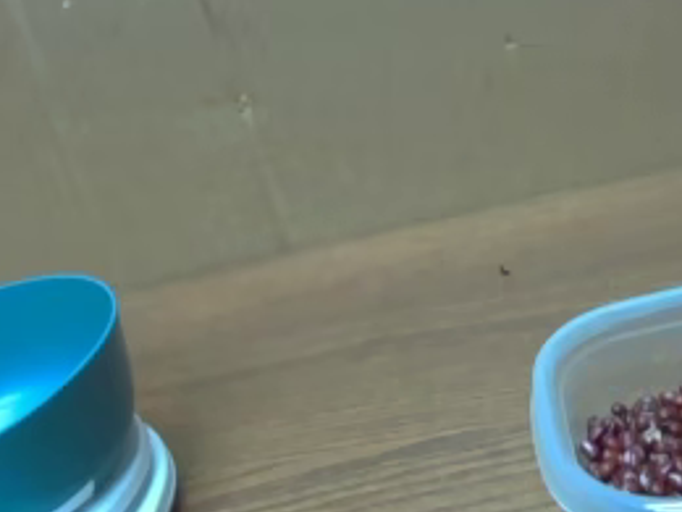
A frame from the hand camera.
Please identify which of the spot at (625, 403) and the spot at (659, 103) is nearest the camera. the spot at (625, 403)
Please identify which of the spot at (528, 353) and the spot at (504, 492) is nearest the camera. the spot at (504, 492)
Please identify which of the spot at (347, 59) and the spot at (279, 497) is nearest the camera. the spot at (279, 497)
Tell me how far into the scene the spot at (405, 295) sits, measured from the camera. 0.542 m
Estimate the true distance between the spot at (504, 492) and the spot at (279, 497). 0.108 m
